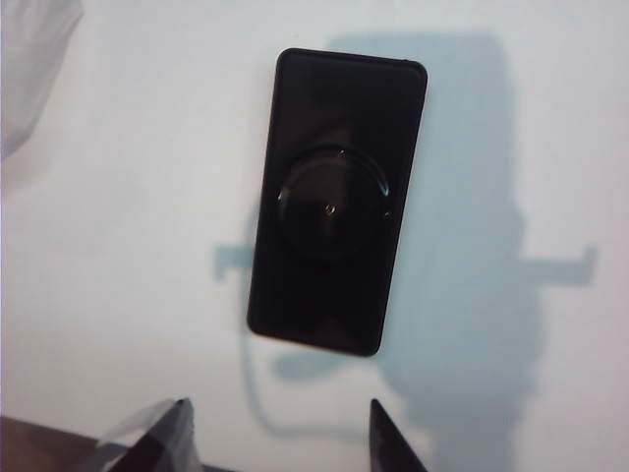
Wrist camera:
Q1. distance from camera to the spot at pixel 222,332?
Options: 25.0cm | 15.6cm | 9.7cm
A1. 25.0cm

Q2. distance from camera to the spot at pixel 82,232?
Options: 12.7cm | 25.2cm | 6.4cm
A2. 25.2cm

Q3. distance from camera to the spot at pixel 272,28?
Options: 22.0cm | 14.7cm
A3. 22.0cm

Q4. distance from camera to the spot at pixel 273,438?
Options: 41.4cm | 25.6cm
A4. 25.6cm

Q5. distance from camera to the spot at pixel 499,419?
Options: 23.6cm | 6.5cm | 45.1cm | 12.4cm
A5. 23.6cm

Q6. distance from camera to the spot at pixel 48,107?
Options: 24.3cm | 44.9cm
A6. 24.3cm

